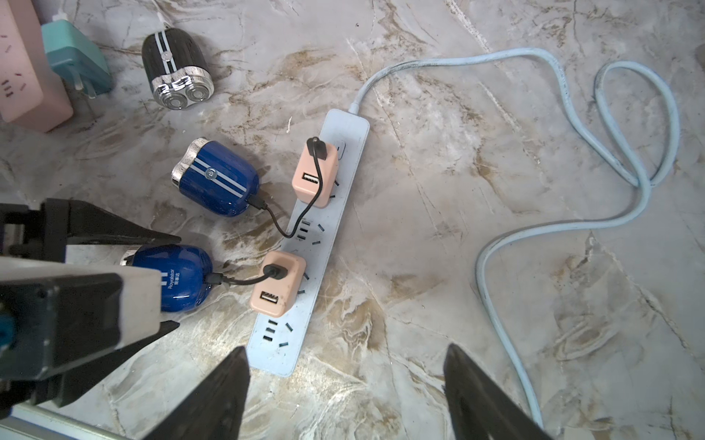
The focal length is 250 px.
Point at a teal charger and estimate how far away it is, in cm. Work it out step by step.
Position in the image: (77, 60)
Endpoints: (60, 76), (90, 41)
Size in pixels = √((90 − 60)² + (76 − 41)²) = 46 px
Physical size ≈ 4.4 cm
Depth = focal length × physical size ÷ size in pixels = 250 × 4.4 ÷ 46 = 23.9 cm
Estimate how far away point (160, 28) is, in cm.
27.8
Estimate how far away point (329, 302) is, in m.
0.241
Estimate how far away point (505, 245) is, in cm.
25.4
